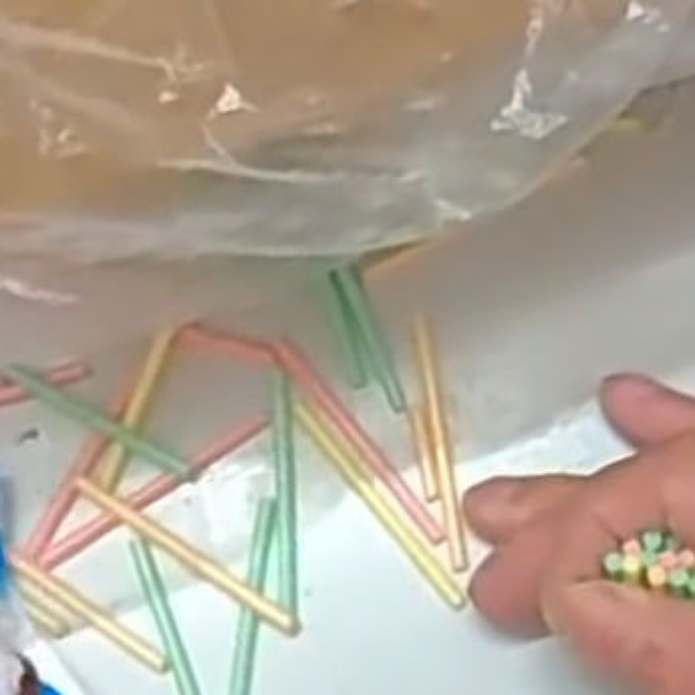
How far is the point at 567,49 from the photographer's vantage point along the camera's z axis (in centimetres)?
26.2

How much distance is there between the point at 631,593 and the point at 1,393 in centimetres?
16.5

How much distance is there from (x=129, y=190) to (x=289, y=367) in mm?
127

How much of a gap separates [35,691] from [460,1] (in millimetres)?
197

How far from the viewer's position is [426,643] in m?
0.370

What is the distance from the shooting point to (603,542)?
311mm

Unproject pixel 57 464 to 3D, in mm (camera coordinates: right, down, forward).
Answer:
(-70, 28, 389)

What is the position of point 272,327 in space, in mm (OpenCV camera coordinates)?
(-18, -5, 386)

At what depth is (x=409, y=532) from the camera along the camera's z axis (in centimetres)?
37.4

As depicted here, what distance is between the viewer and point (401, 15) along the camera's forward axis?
0.259 m

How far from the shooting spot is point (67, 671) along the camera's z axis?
0.373 meters

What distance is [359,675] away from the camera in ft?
1.212

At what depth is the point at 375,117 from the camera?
26.6 cm

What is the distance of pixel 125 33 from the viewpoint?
0.273 m

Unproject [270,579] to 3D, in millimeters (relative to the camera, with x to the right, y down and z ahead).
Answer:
(-18, 54, 375)

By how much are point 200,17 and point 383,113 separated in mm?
35

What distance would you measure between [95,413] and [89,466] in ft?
0.041
